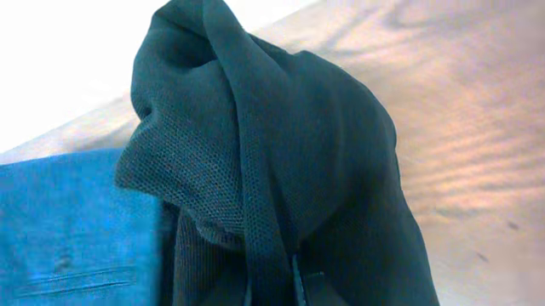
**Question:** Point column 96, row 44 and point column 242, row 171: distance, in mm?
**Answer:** It's about 411 mm.

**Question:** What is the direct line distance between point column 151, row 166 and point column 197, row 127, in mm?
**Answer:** ~19 mm

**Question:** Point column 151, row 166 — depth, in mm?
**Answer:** It's about 90 mm away.

